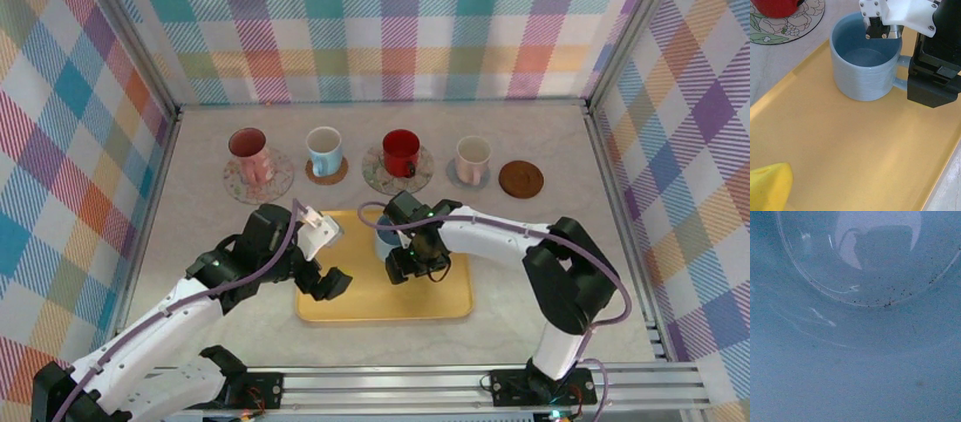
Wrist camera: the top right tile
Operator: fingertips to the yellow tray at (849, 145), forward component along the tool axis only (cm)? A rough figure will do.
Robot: 13 centimetres
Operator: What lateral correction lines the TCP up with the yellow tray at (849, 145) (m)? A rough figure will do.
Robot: 0.04 metres left
